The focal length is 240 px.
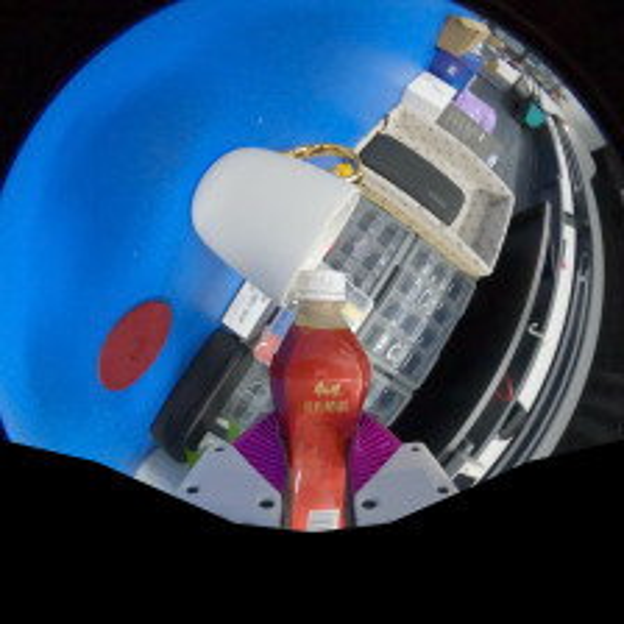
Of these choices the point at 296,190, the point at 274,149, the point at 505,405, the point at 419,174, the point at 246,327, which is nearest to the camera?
the point at 296,190

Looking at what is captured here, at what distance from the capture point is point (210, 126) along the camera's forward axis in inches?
3.58

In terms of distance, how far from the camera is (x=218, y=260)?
219 millimetres

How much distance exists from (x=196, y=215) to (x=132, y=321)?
0.085m

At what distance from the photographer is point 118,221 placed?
3.12 inches

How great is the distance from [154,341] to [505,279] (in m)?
0.659

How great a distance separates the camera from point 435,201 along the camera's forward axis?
36.9cm

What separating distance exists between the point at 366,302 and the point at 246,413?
0.336 meters

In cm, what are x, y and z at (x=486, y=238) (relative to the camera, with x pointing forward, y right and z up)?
(41.9, 38.2, 16.0)

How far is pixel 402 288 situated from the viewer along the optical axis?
0.464 meters

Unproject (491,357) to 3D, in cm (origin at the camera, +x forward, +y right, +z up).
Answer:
(36.6, 34.1, -9.1)

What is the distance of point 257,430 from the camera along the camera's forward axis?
108mm

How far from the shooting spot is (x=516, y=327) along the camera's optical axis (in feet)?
1.092

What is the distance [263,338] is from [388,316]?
243mm

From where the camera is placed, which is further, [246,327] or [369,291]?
[369,291]

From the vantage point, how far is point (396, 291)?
0.464m

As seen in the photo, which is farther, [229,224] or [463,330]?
[463,330]

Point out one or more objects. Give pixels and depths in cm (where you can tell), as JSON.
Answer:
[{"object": "blue table", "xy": [112, 224]}, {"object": "white cup", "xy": [274, 210], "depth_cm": 10.7}, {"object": "red plastic bottle", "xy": [318, 408]}, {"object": "red round disc", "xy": [140, 344], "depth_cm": 15.8}, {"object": "clear plastic rack", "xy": [413, 279]}]
